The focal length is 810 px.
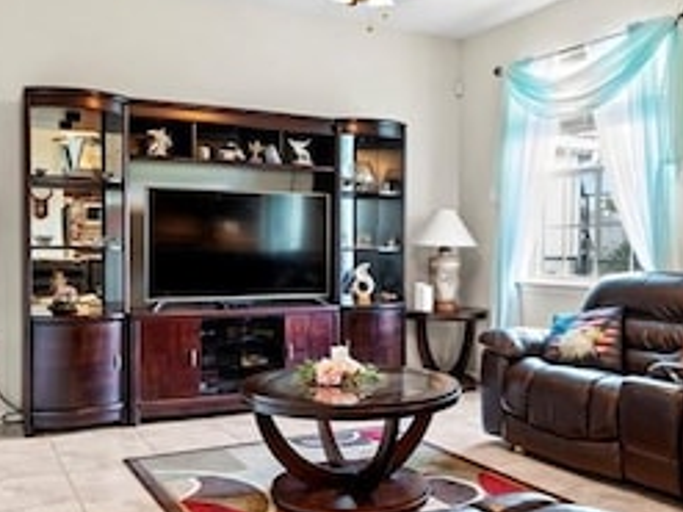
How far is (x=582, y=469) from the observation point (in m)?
3.71

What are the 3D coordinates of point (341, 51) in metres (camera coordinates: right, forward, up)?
(0.01, 5.95, 1.51)

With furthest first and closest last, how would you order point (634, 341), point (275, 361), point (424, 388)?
point (275, 361) > point (634, 341) > point (424, 388)

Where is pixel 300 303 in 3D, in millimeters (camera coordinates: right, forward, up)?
(-272, 5498, -319)

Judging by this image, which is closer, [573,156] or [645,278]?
[645,278]

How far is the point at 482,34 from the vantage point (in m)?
6.09

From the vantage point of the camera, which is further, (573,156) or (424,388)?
(573,156)

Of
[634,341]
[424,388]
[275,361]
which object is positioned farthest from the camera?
[275,361]

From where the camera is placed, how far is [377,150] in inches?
232

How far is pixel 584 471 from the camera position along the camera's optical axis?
146 inches

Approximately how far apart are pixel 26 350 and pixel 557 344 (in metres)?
2.91

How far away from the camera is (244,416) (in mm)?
5051

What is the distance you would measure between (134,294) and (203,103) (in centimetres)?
135

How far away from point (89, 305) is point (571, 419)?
111 inches

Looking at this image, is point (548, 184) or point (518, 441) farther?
point (548, 184)

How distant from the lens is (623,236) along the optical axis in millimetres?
4940

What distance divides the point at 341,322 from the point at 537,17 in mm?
2489

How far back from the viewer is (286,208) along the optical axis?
548 cm

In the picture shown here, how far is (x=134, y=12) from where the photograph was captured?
524 centimetres

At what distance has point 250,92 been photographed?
18.5ft

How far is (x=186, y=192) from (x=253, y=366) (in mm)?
1199

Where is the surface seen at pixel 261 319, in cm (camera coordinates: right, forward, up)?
(-51, 525, -41)

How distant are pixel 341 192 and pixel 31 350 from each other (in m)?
2.24
